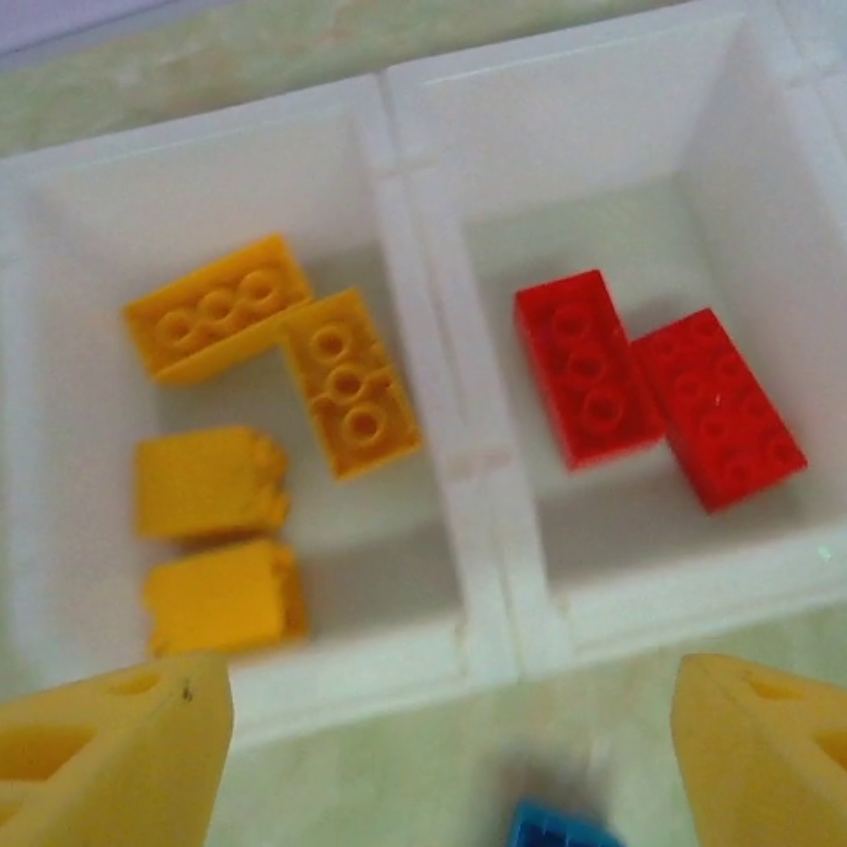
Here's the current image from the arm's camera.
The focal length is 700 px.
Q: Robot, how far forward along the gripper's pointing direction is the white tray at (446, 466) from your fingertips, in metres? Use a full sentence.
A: The approach-axis offset between the TCP and the white tray at (446, 466) is 0.079m.
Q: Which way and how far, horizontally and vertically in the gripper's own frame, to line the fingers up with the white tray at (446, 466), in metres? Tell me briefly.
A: Move the gripper 0.002m to the left and 0.022m down.
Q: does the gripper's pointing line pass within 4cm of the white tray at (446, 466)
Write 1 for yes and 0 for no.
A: 1
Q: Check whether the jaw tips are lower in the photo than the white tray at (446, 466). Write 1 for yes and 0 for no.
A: 1.
